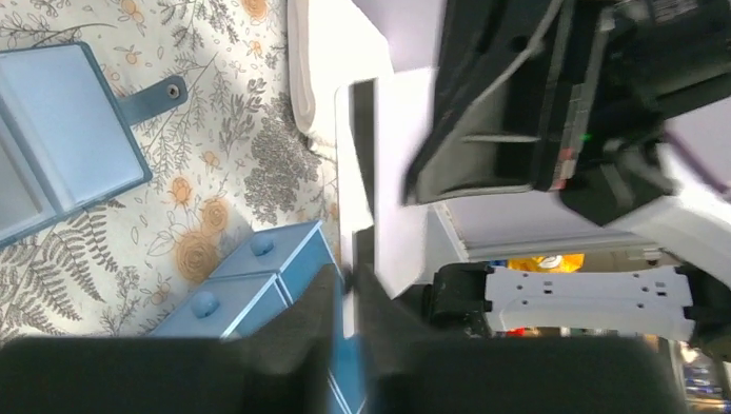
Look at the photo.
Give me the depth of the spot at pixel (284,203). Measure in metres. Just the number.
0.475
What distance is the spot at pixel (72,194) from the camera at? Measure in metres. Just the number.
0.280
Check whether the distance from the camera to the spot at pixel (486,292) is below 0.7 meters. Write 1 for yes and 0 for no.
1
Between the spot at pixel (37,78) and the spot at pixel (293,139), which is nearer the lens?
spot at pixel (37,78)
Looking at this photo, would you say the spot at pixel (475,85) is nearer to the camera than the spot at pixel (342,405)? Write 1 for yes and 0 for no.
1
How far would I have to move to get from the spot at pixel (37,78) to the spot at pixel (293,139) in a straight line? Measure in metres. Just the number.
0.261
